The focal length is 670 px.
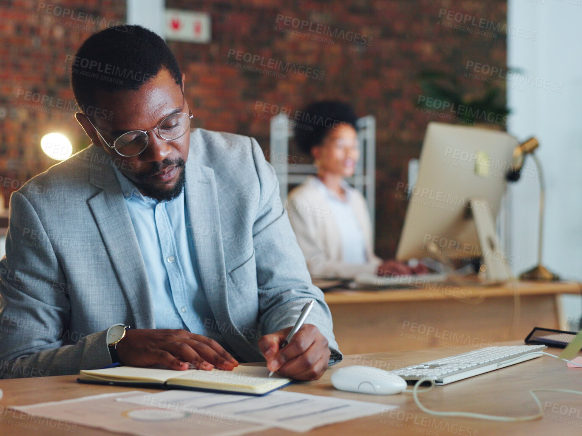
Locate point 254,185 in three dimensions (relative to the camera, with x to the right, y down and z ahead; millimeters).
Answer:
(-87, -77, 1562)

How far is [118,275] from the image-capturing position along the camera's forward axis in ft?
4.47

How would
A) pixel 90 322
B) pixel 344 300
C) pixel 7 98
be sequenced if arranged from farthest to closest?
pixel 7 98 > pixel 344 300 > pixel 90 322

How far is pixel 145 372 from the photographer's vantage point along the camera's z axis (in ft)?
3.51

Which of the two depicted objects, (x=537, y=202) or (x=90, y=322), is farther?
(x=537, y=202)

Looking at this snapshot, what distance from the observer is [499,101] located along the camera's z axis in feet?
17.0

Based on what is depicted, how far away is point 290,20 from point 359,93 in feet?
2.69

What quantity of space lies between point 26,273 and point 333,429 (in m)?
0.83

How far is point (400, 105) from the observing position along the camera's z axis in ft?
18.5

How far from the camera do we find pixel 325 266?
3.15 meters

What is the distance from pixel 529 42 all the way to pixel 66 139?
3.67 meters

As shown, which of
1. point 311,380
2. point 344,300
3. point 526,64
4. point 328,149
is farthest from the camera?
point 526,64

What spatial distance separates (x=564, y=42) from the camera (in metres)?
4.99

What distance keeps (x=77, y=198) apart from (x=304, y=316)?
22.8 inches

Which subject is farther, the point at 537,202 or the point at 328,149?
the point at 537,202

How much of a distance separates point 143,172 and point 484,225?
1.51 m

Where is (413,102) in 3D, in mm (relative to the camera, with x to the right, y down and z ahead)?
(1041, -983, 5674)

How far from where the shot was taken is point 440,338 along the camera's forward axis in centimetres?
264

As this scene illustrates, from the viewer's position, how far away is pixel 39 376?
126cm

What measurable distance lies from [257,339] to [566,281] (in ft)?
6.28

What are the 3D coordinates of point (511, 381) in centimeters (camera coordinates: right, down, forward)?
(35, 26, 105)

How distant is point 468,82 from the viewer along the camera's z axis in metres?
5.70

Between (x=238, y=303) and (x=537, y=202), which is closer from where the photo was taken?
(x=238, y=303)
